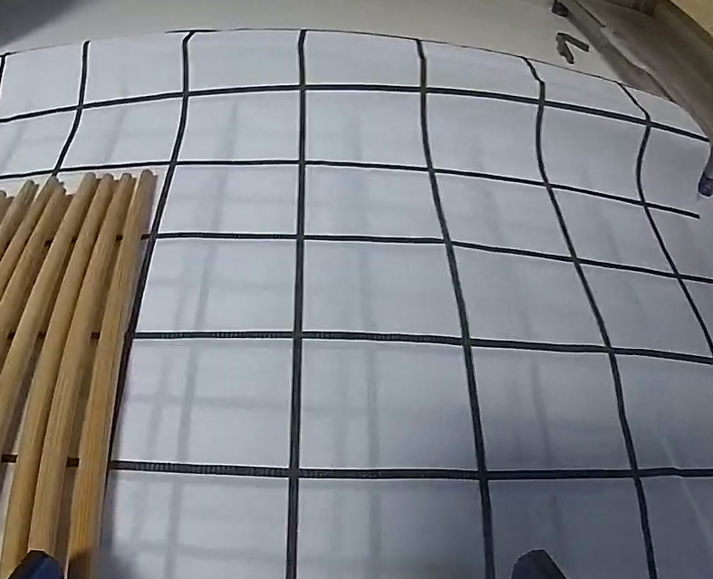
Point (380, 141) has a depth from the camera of 21.2 cm.
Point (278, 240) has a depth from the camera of 17.5 cm.
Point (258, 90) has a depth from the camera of 21.4 cm.
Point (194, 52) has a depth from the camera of 21.2 cm.
